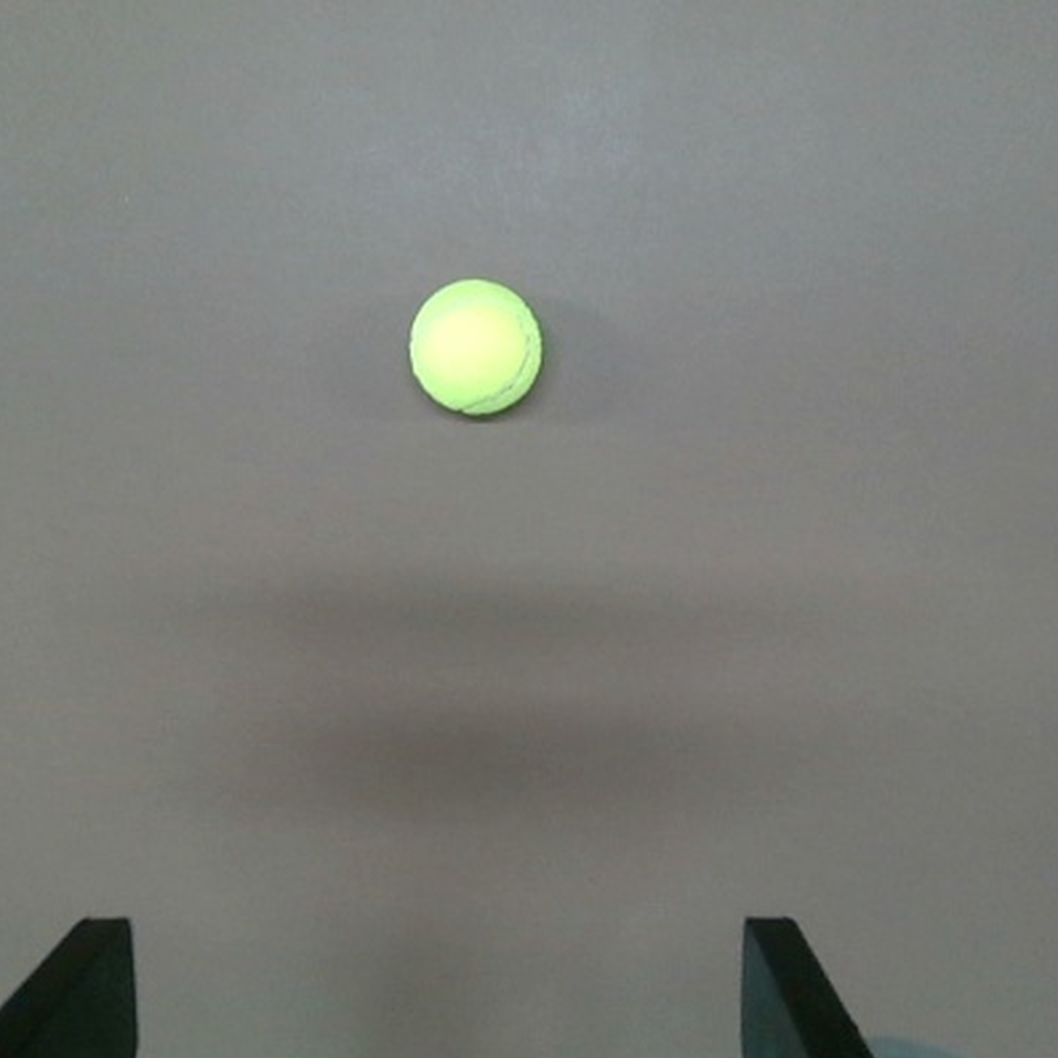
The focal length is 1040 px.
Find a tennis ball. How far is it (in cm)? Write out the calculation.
Position in the image: (475, 347)
Endpoints: (475, 281), (475, 417)
Span in the image = 417 - 281 = 136 px
True span ≈ 6.7 cm
Depth = focal length * true span / span in the image = 1040 * 6.7 / 136 = 51.2 cm
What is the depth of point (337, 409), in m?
0.563
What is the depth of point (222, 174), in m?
0.541
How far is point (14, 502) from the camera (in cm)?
57.9
